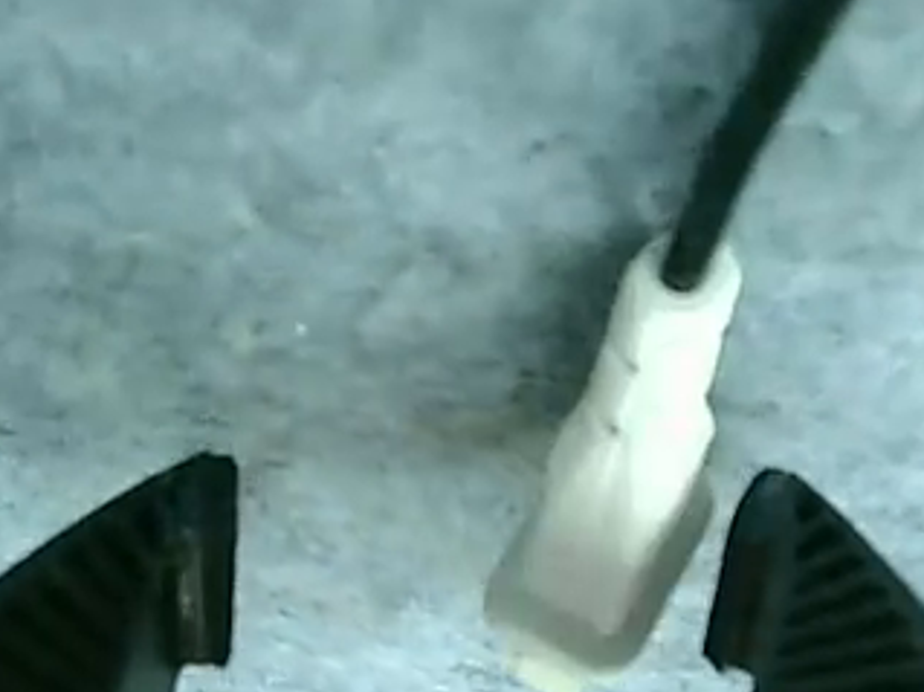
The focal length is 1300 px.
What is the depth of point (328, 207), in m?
0.105
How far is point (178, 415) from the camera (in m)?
0.135
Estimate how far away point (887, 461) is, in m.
0.128
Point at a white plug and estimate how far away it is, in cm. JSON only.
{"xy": [577, 592], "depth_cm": 11.9}
